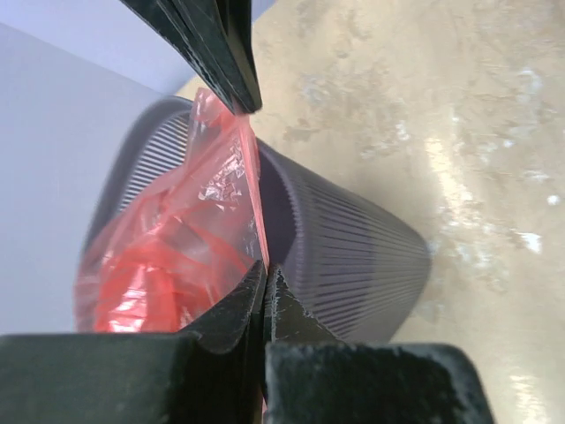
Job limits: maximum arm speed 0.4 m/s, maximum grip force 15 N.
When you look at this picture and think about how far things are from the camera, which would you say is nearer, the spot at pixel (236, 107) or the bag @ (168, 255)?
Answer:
spot at pixel (236, 107)
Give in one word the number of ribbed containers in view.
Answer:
One
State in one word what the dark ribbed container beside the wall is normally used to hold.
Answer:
Trash
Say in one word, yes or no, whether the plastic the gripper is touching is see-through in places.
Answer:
Yes
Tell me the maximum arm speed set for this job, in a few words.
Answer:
0.4 m/s
